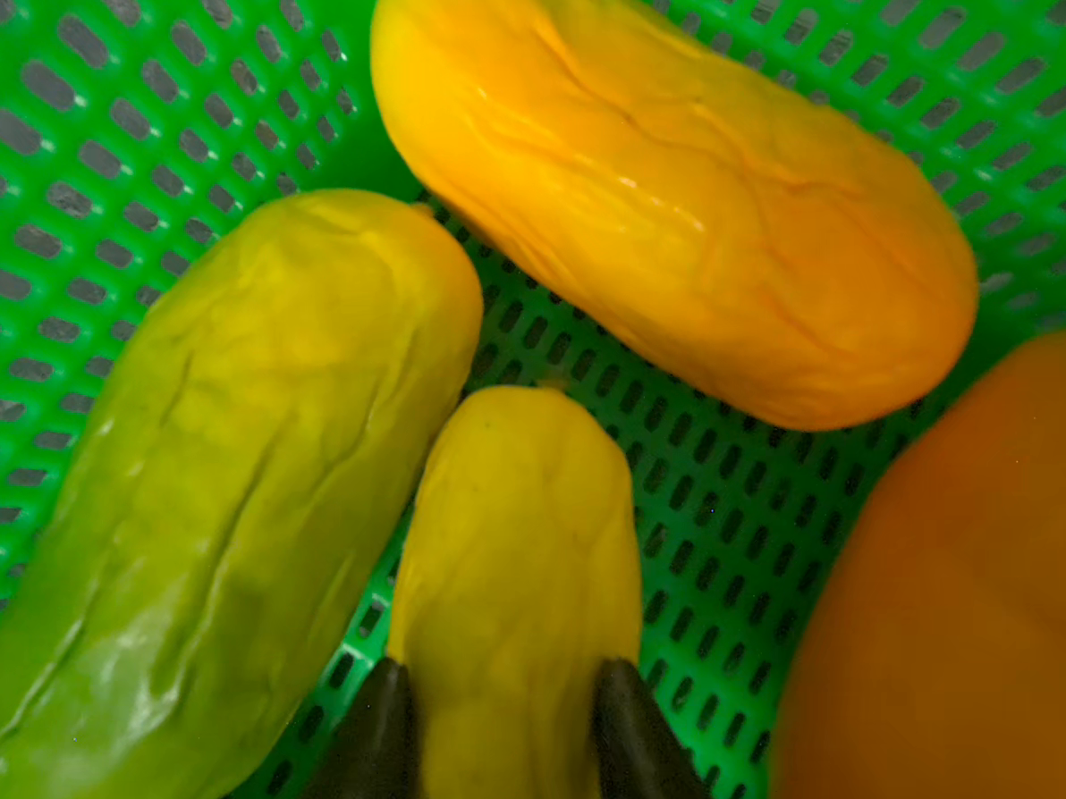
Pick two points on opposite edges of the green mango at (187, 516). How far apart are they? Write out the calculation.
True size ≈ 4.6 cm
Edge pixels: (73, 461), (358, 599)
Apparent size = √((358 − 73)² + (599 − 461)²) = 317 px
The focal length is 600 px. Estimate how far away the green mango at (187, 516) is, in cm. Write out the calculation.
Distance from the camera = focal length × true size ÷ apparent size = 600 × 4.6 ÷ 317 = 8.7 cm
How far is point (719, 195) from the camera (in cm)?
8.8
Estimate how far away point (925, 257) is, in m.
0.093
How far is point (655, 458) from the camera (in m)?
0.135
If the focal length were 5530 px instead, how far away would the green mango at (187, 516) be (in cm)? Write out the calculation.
Distance from the camera = focal length × true size ÷ apparent size = 5530 × 4.6 ÷ 317 = 80.2 cm
